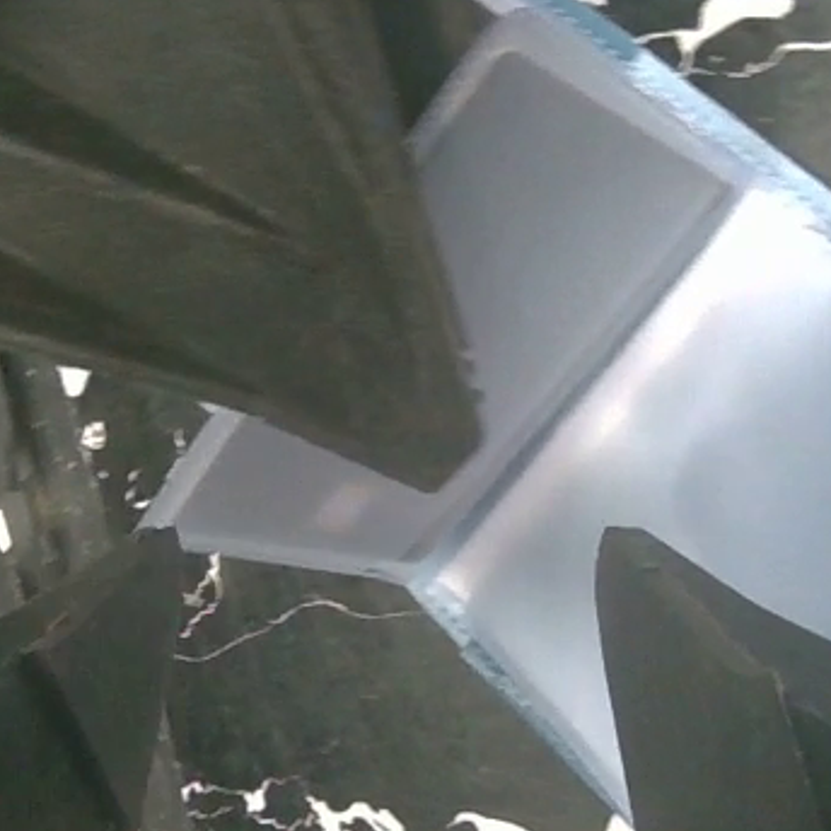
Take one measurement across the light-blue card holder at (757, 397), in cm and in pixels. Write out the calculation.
Physical size ≈ 10.2 cm
Edge pixels: (515, 702), (827, 191)
Apparent size = √((827 − 515)² + (702 − 191)²) = 599 px
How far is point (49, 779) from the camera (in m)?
0.09
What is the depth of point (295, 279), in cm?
11.3
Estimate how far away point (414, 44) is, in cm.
13.4
